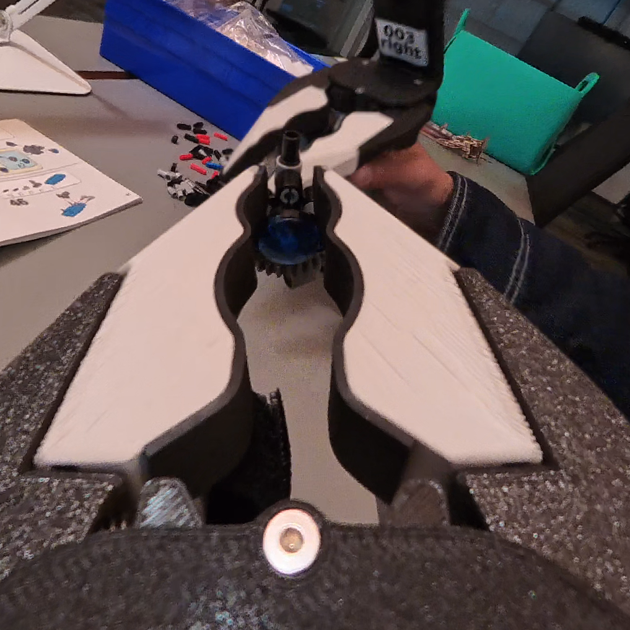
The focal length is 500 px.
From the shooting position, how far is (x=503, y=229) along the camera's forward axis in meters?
0.372

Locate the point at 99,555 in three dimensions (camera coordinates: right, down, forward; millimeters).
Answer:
(-22, 23, 55)

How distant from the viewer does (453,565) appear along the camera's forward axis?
56mm

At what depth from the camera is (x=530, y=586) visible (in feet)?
0.182

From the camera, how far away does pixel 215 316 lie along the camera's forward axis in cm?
8.5

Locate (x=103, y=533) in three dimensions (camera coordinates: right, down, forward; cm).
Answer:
(-2.2, 2.2, 5.7)

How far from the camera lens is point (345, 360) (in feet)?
0.260

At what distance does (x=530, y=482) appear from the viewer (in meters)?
0.067

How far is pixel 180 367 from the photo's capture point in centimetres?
7.7

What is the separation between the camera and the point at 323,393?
1.030 feet

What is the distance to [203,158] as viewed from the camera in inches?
18.80
